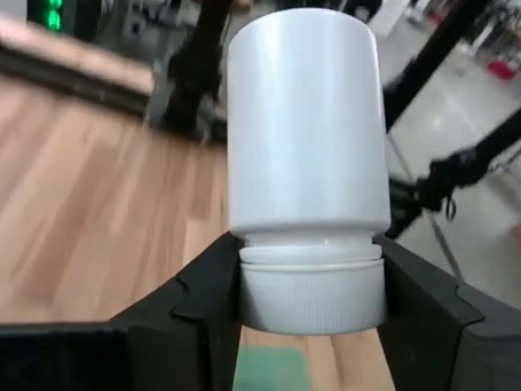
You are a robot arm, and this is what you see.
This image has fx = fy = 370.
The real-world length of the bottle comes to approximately 7.7 centimeters.
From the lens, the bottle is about 8.6 centimeters away.
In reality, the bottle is 4.0 centimeters wide.
